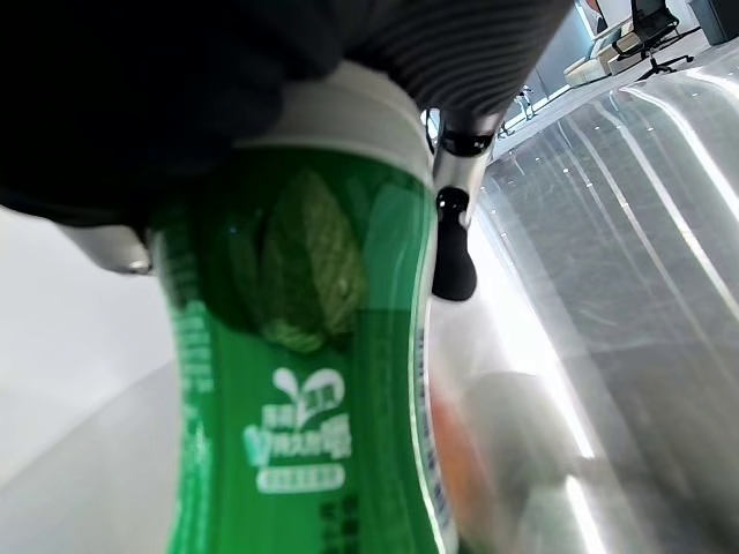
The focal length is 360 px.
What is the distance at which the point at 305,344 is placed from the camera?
0.058 meters

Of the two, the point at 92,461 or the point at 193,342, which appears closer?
the point at 193,342

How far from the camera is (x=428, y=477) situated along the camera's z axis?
6.5cm

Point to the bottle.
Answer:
(306,381)

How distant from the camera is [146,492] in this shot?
184mm

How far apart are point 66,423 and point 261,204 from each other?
0.221 metres

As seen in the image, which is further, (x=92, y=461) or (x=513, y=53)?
(x=92, y=461)

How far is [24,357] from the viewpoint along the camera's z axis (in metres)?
0.208

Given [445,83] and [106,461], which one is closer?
[445,83]

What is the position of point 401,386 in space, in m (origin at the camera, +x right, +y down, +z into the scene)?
(0.008, 0.016, 0.063)

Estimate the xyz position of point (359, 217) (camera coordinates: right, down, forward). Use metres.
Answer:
(0.001, -0.013, 0.061)

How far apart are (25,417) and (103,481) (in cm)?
6.2

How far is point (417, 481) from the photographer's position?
62mm

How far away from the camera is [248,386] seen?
5.8cm

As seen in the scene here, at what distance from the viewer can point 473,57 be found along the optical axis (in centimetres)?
6.7

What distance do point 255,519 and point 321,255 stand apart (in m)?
0.045

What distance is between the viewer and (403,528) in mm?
59

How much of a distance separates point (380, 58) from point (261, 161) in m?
0.030
